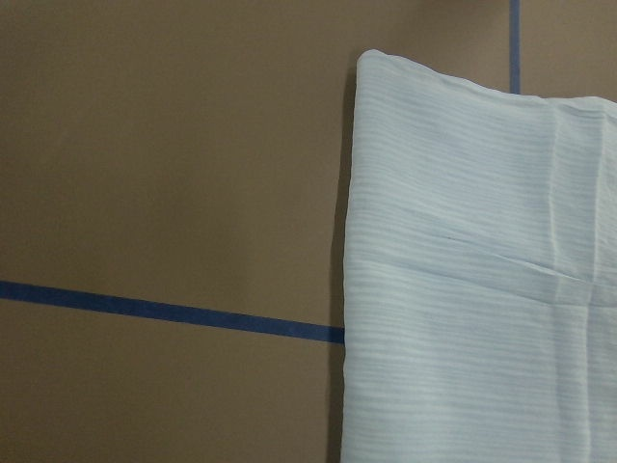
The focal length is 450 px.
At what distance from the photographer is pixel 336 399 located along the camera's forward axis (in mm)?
280

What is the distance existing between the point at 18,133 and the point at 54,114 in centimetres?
2.4

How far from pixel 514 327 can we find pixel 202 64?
289 millimetres

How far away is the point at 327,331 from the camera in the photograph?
288 mm

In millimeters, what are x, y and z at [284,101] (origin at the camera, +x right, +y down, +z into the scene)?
(-17, -95, 321)

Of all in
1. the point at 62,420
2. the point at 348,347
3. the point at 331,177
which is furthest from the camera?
the point at 331,177

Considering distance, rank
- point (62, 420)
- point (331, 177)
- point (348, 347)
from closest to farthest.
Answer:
1. point (62, 420)
2. point (348, 347)
3. point (331, 177)

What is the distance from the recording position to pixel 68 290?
0.850ft

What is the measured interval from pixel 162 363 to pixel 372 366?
13.0cm

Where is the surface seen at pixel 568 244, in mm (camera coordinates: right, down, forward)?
(202, 8, 348)

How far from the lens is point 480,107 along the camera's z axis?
1.182 ft

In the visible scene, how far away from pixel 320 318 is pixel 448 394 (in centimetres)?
10.0

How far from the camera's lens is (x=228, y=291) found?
27.9 cm

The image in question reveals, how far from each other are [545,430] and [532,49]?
0.309 m

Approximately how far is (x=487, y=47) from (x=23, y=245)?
0.375m

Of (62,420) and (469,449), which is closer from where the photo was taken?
(62,420)

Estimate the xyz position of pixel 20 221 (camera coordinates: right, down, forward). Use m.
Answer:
(-0.169, -0.008, 0.262)

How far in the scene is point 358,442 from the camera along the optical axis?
276 millimetres

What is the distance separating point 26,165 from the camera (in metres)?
0.270

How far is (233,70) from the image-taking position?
31.8cm

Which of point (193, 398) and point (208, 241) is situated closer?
point (193, 398)

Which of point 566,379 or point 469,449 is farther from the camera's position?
point 566,379

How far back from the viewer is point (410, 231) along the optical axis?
316 millimetres
